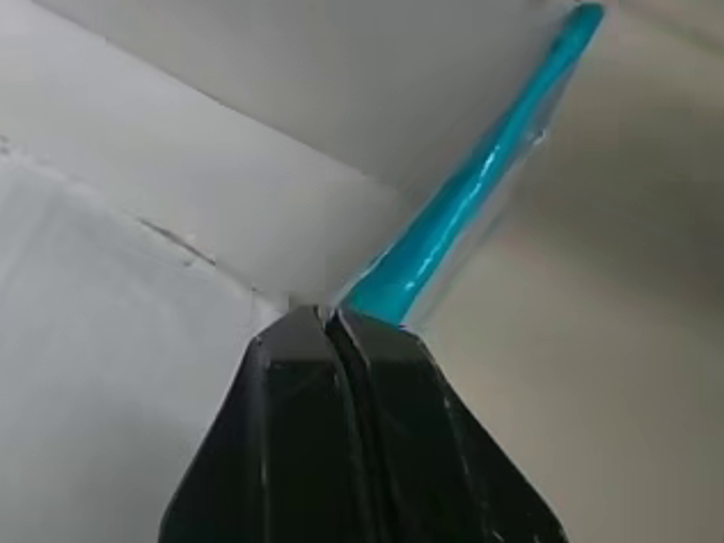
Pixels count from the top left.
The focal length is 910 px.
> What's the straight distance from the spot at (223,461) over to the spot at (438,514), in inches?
Close to 0.7 in.
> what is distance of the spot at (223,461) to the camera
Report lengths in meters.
I'd say 0.071 m.
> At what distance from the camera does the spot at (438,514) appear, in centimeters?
The depth is 6.4 cm.
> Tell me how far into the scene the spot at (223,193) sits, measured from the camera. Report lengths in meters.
Depth: 0.286 m.
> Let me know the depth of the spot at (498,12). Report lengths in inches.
It's about 9.9 in away.
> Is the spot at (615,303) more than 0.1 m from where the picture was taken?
Yes
